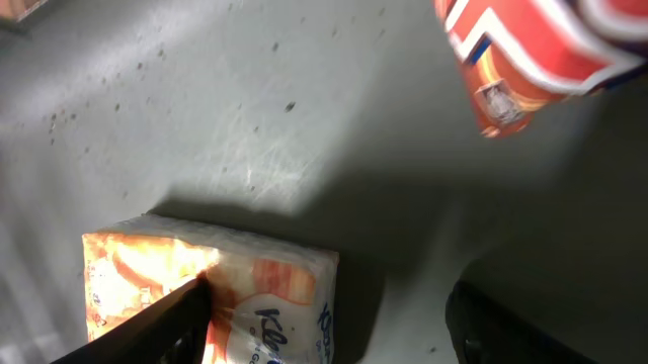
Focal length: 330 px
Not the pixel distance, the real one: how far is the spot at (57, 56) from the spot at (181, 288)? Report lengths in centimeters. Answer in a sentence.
From the spot at (57, 56) to the spot at (181, 288) it is 9.3 cm.

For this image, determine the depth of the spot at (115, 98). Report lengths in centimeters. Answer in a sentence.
The spot at (115, 98) is at a depth of 11.1 cm.

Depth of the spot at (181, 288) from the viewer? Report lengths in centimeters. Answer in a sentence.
Relative to the camera, the spot at (181, 288) sits at a depth of 8.7 cm.

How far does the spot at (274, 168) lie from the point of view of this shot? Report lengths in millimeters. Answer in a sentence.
From the viewpoint of this photo, the spot at (274, 168) is 101 mm away.

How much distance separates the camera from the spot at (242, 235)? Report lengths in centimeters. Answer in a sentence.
The spot at (242, 235) has a depth from the camera of 10.3 cm.

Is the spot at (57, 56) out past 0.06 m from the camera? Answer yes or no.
Yes.

